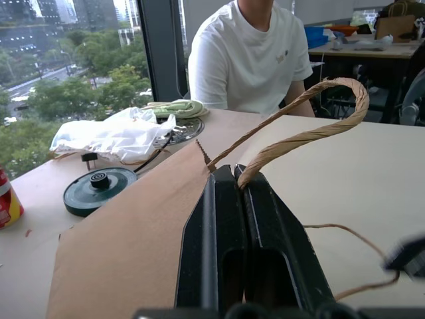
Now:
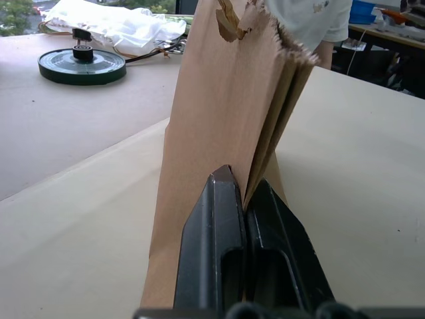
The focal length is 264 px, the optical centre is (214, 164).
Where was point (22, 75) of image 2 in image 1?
[52, 218]
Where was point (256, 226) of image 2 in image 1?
on the gripper
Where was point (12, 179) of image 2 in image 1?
out of view
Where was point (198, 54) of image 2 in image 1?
hidden
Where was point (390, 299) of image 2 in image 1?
out of view
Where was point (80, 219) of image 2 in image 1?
out of view
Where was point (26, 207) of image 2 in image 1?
out of view
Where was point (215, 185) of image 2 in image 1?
on the gripper
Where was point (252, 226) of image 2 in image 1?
on the gripper
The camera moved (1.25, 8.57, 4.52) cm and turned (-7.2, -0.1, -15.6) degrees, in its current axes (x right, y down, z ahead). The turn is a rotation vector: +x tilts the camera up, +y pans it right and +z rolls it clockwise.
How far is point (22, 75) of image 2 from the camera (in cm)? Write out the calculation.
In image 1: (52, 218)
Lens distortion: too large to triangulate
Depth ≈ 35.2 cm
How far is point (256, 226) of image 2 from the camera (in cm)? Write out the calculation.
In image 1: it moves with the camera, so can't triangulate
Depth ≈ 6.5 cm
